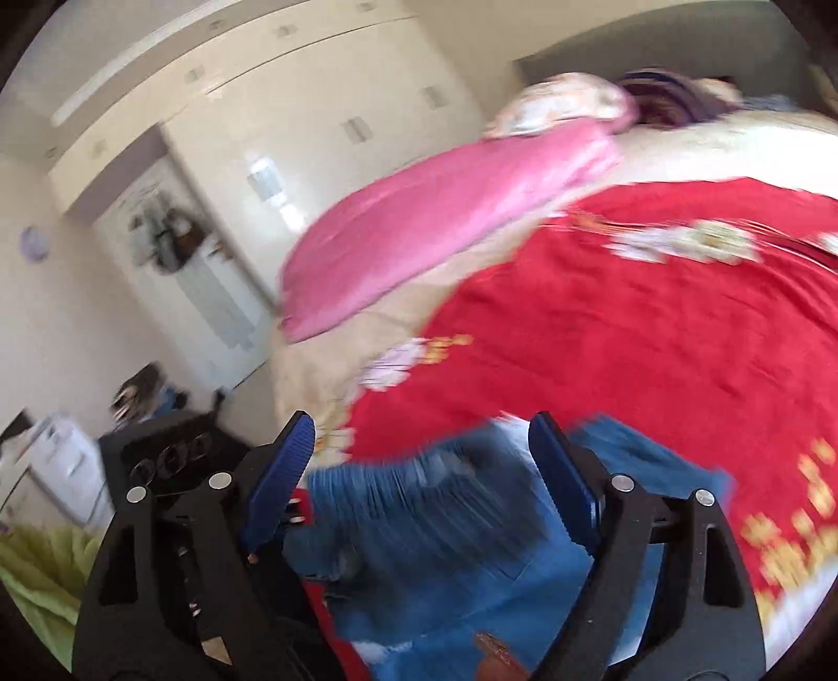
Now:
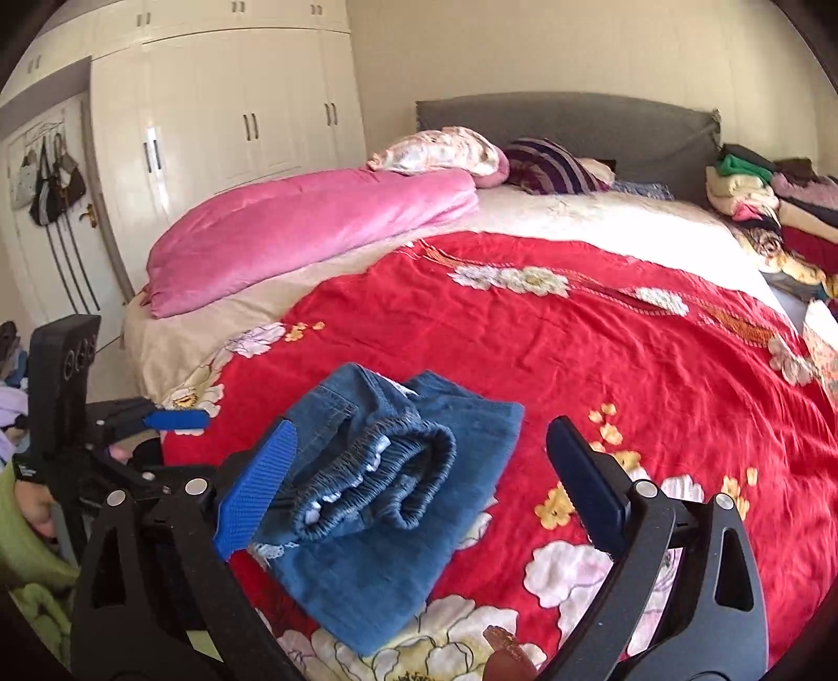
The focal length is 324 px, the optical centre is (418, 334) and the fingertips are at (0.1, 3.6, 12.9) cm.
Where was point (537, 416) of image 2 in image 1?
[747, 482]
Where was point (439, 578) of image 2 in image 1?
out of view
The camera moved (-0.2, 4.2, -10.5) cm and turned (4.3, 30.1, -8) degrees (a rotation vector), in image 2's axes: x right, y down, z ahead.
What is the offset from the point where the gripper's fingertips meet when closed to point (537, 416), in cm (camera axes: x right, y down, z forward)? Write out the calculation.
Same point in image 1: (747, 482)
Lens distortion: too large to triangulate
Depth by eye ≈ 28.0 cm
Right of the camera ≈ 11.0 cm
Down from the camera ≈ 7.6 cm
Offset = (right, down, depth) - fingertips = (11.0, 7.6, 28.0) - (0.1, 3.6, 12.9) = (10.9, 4.0, 15.1) cm
Between the fingers? no
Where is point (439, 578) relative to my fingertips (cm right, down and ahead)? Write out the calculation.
Same point in image 1: out of view, so can't triangulate
Depth by eye ≈ 17.2 cm
Right of the camera ≈ 1.4 cm
Down from the camera ≈ 16.5 cm
Offset = (right, down, depth) - fingertips = (1.4, 16.5, 17.2) - (0.1, 3.6, 12.9) = (1.3, 12.9, 4.3) cm
Between the fingers? no
